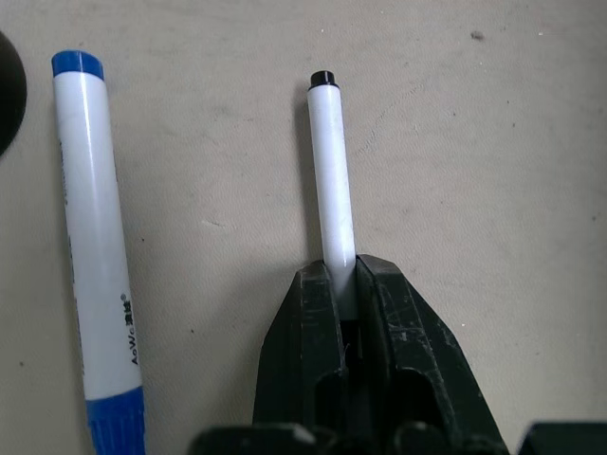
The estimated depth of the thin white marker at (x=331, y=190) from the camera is 9.8 centimeters.
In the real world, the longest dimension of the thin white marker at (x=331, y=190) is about 6.8 centimeters.
